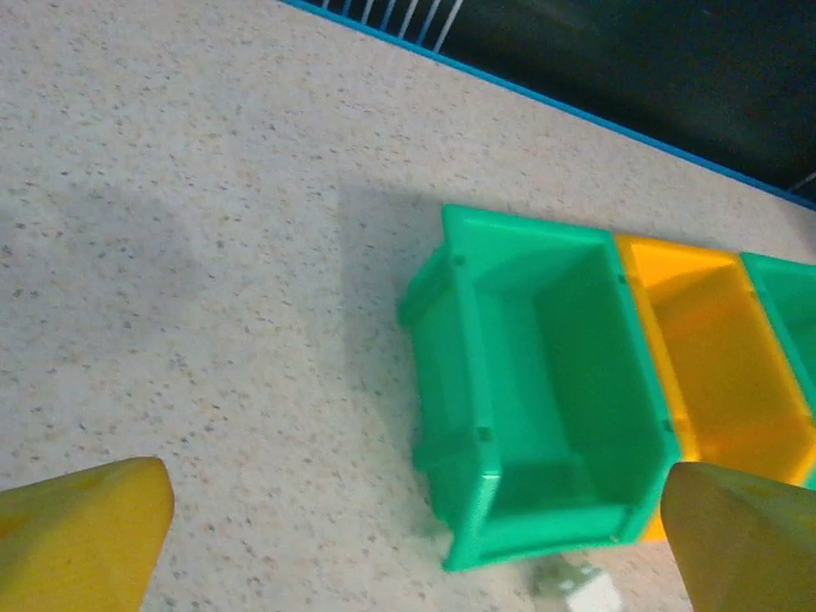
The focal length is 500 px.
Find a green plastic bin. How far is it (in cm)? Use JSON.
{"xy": [548, 449], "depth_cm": 31.7}
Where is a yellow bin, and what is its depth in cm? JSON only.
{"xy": [741, 413], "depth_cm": 33.8}
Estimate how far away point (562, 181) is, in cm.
44.8
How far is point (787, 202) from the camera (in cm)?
59.6
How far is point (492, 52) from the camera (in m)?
0.485
